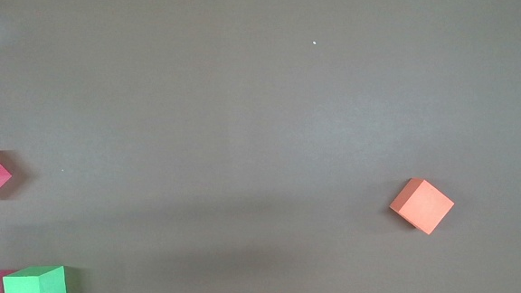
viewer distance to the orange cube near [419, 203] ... 527 millimetres
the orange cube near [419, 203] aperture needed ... 73 millimetres
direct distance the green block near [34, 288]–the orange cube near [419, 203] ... 623 millimetres
